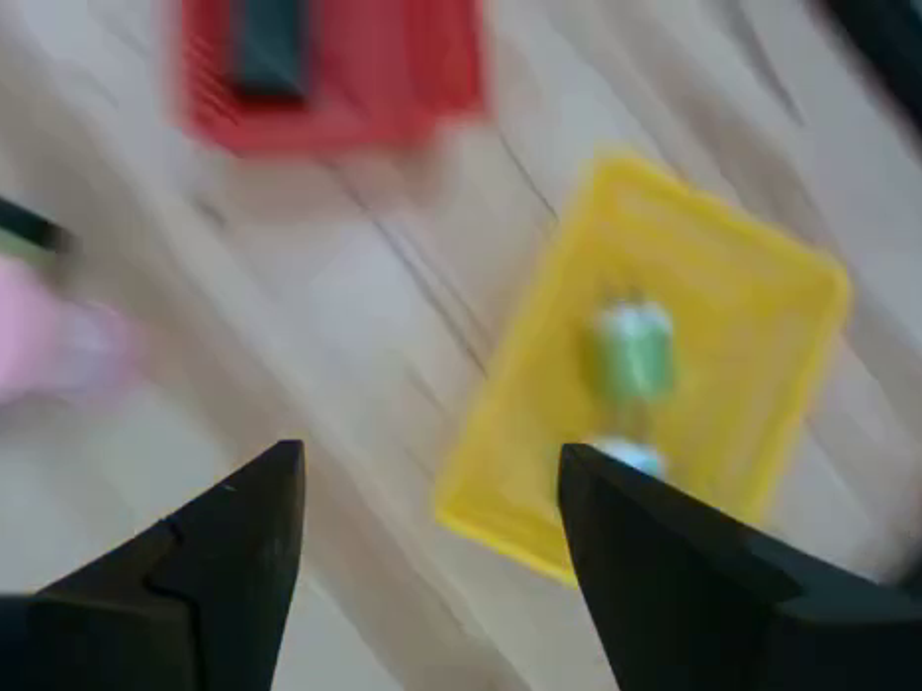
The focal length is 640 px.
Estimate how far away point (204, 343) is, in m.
0.278
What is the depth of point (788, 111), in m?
0.309
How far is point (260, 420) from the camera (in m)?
0.278
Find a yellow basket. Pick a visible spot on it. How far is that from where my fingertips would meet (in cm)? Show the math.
Where the fingertips would meet: at (435, 468), depth ~ 10.9 cm
Yellow basket: at (768, 297), depth ~ 26.7 cm
Ahead = object depth - fingertip depth = 26.7 - 10.9 = 15.8 cm
Right of the fingertips ~ 15.5 cm
Down from the fingertips ~ -4.4 cm
Straight-line distance = sqrt(ahead**2 + right**2 + down**2) = sqrt(15.8**2 + 15.5**2 + (-4.4)**2) = 22.6 cm
